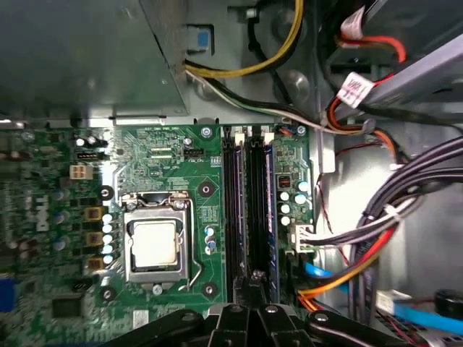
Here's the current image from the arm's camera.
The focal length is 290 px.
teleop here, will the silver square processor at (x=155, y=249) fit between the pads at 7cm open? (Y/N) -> Y.
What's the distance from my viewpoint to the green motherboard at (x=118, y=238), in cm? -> Looks like 20.9cm.
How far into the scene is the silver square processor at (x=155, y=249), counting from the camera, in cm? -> I'd estimate 20.8cm.
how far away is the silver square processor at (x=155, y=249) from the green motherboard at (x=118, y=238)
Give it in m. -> Straight line: 0.028m.
